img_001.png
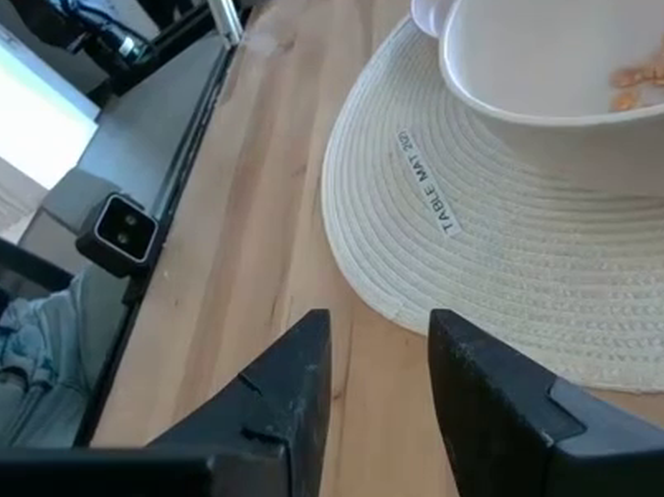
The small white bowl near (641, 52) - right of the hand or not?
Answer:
Yes
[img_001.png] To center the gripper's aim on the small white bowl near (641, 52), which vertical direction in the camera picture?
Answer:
Up
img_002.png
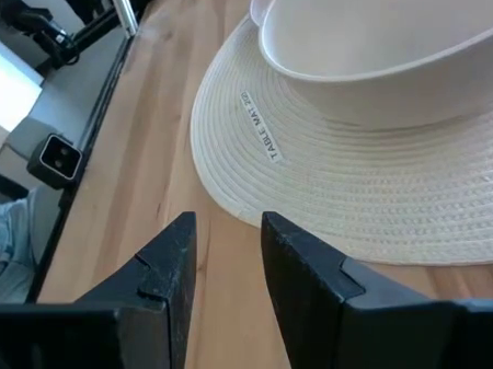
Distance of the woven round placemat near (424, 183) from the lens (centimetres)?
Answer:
17.6cm
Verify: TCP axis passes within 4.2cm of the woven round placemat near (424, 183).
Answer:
No
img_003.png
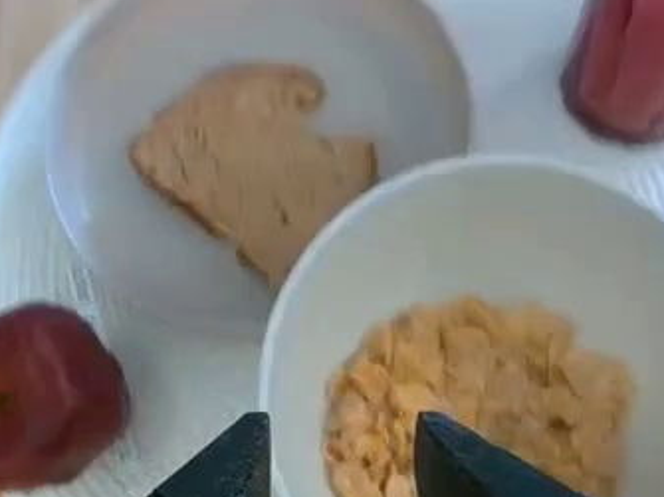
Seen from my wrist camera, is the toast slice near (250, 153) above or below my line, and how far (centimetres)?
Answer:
Up by 3.4cm
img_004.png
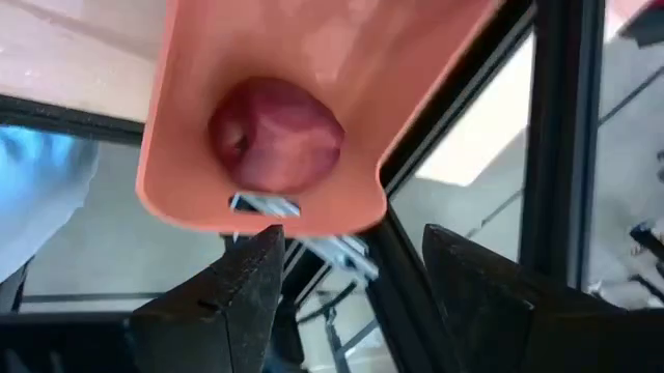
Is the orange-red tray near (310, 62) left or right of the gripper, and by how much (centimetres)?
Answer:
Left by 2.4cm
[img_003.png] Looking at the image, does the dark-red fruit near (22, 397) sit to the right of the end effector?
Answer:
No
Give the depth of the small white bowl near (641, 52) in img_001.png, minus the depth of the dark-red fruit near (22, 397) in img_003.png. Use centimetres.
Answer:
3.1cm
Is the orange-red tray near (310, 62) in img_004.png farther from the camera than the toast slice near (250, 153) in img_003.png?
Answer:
No
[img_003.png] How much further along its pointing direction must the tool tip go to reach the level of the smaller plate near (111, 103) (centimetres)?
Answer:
22.4cm
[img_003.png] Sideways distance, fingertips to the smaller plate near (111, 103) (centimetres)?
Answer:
Left by 9.7cm
